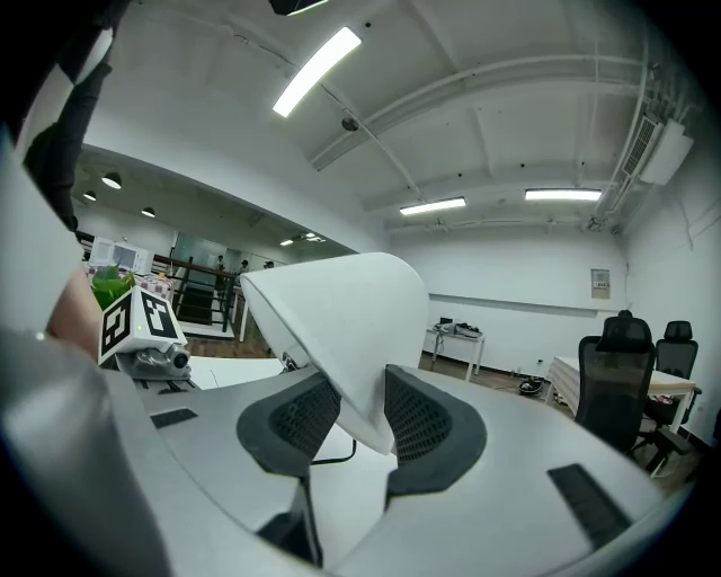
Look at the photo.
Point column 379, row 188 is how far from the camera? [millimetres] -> Approx. 3566 millimetres
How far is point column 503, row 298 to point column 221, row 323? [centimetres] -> Approx. 520.1 centimetres
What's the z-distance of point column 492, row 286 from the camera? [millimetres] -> Approx. 3085 millimetres
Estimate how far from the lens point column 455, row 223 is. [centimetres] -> Approx. 342.7 centimetres
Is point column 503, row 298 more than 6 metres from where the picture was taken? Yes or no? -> No
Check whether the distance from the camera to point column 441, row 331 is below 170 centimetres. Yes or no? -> No
